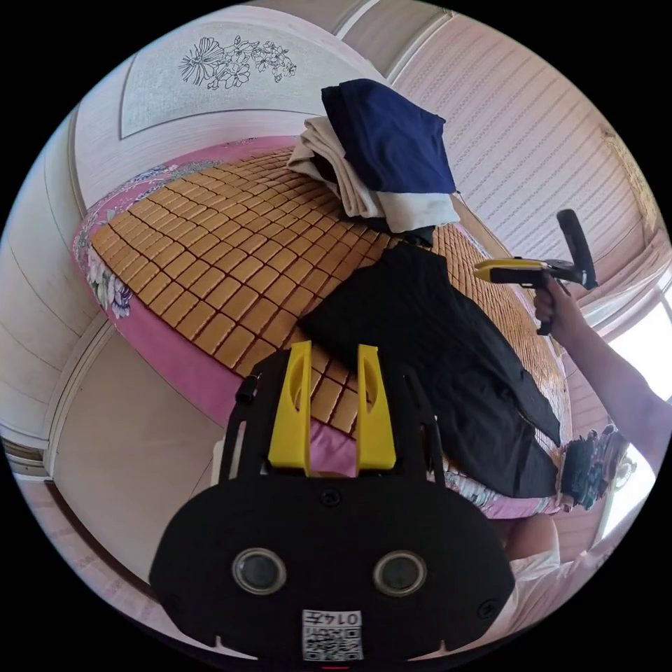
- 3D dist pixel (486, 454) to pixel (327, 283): 0.440m.
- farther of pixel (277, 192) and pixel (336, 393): Pixel (277, 192).
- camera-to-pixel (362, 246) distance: 0.395m.
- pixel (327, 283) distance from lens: 0.311m.
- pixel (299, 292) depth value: 0.284m.
